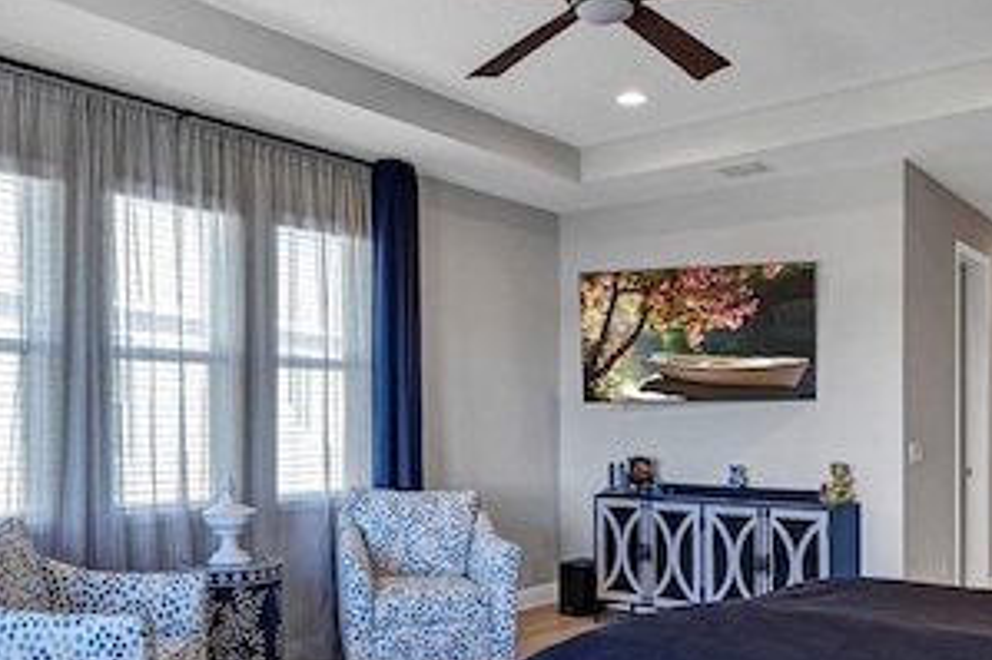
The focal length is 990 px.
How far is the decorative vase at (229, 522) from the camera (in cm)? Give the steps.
Opposite edges: (229, 486), (229, 569)
Real span ≈ 34.8 cm
Span in pixels = 569 − 486 = 83 px
Distance = focal length × real span / span in pixels = 990 × 34.8 / 83 = 415.1 cm
